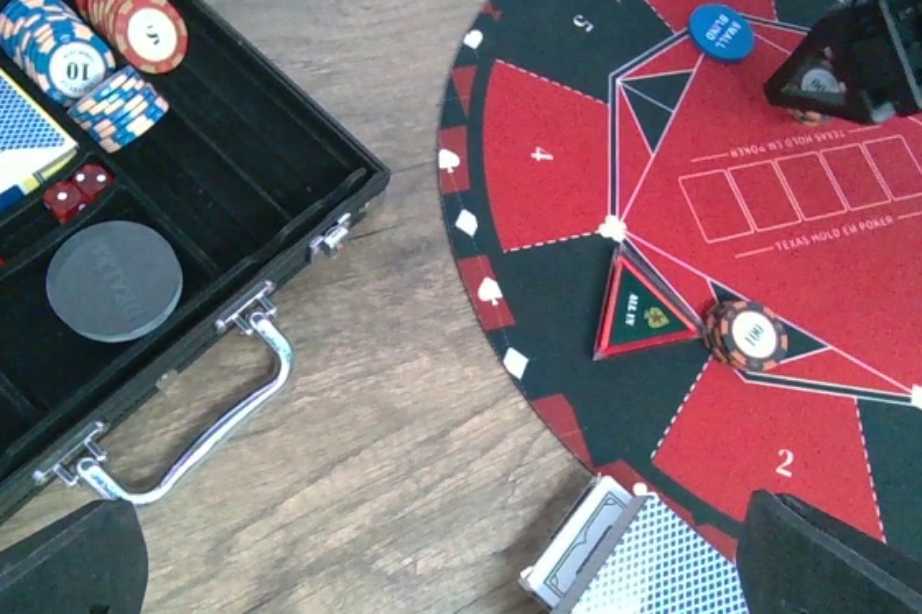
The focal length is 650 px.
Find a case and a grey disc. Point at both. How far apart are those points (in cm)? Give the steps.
Case: at (252, 221), depth ~ 33.6 cm
Grey disc: at (116, 279), depth ~ 30.9 cm
Offset in the image plane ~ 6.6 cm
Depth offset = 33.6 - 30.9 = 2.7 cm
Distance = sqrt(offset in the image plane**2 + depth offset**2) = sqrt(6.6**2 + 2.7**2) = 7.1 cm
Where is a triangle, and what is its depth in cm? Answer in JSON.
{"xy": [641, 313], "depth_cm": 36.0}
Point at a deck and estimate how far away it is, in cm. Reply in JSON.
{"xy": [637, 600], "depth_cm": 27.3}
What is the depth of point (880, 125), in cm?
44.7
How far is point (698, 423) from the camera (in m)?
0.35
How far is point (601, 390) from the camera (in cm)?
34.4
